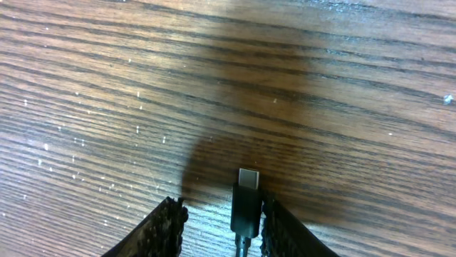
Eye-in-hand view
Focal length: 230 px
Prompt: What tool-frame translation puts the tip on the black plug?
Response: 0.8 centimetres right / 0.6 centimetres up / 0.2 centimetres back

